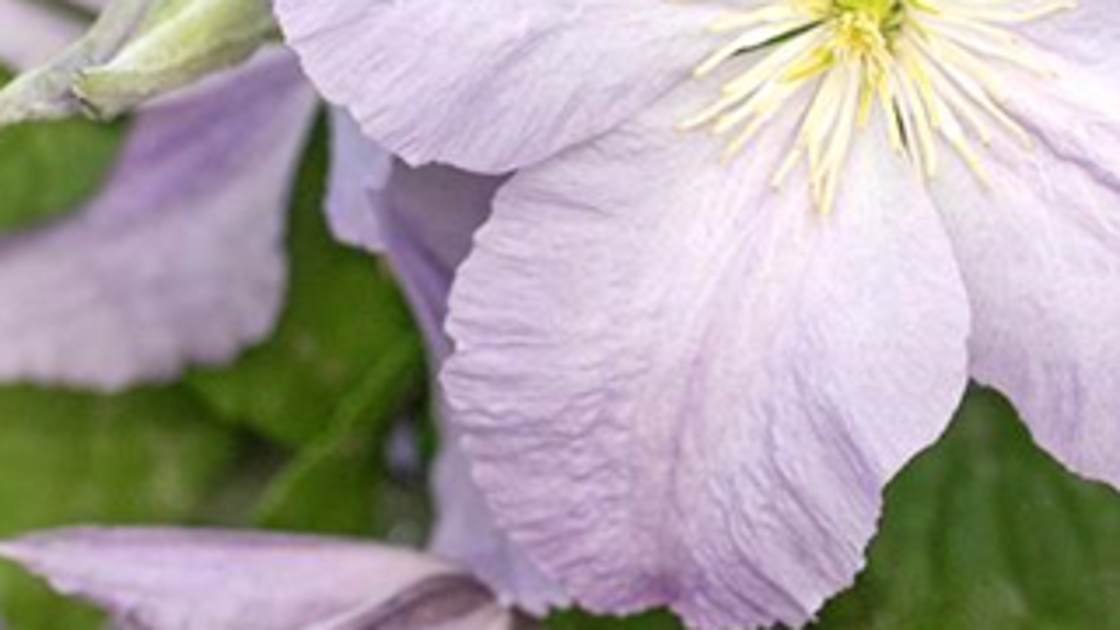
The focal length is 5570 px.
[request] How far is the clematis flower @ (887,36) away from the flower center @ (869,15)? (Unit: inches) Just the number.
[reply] 0.1
